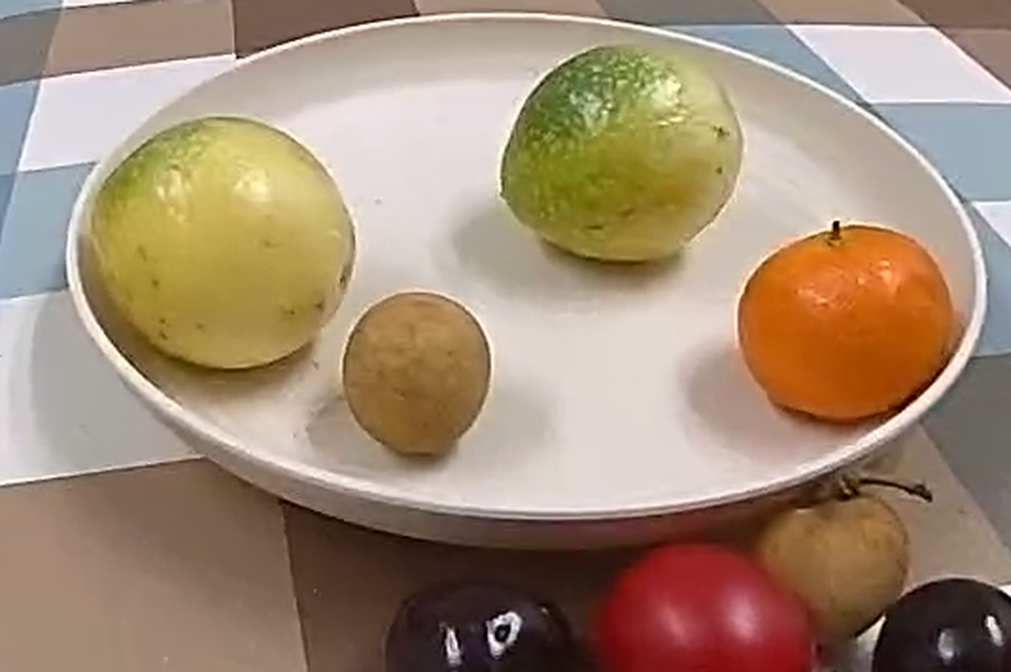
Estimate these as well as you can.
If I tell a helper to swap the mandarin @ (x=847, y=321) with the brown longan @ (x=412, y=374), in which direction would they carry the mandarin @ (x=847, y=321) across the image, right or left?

left

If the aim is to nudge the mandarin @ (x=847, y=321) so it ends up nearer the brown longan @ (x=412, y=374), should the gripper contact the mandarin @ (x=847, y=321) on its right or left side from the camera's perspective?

right

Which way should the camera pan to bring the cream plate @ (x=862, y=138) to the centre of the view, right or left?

right

